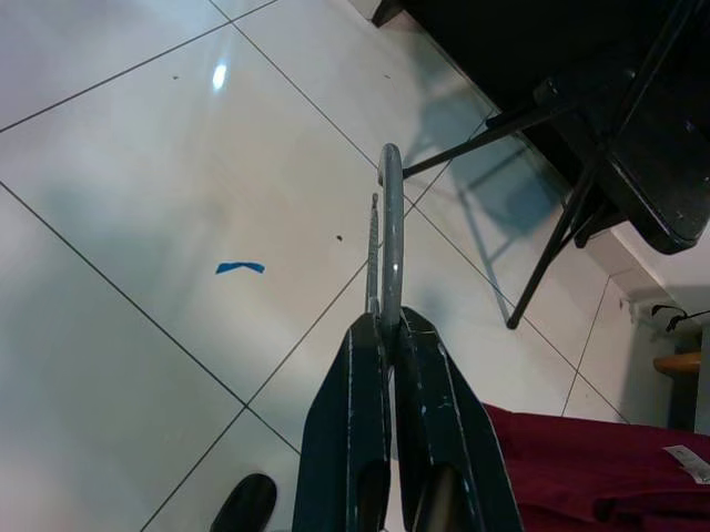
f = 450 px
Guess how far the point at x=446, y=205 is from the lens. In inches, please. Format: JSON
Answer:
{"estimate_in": 41.9}
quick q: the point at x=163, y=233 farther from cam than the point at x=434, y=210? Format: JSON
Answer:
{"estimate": false}
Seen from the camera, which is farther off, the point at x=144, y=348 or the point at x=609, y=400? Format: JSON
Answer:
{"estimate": "point at x=609, y=400"}
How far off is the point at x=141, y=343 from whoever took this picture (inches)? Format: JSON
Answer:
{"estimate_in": 27.0}
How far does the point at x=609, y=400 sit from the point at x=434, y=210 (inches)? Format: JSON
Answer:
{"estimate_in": 25.0}
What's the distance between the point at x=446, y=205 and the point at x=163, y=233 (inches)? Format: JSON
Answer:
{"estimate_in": 24.4}
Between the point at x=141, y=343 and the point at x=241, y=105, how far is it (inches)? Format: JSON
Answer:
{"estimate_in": 19.3}
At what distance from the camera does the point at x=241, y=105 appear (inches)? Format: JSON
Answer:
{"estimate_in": 35.3}
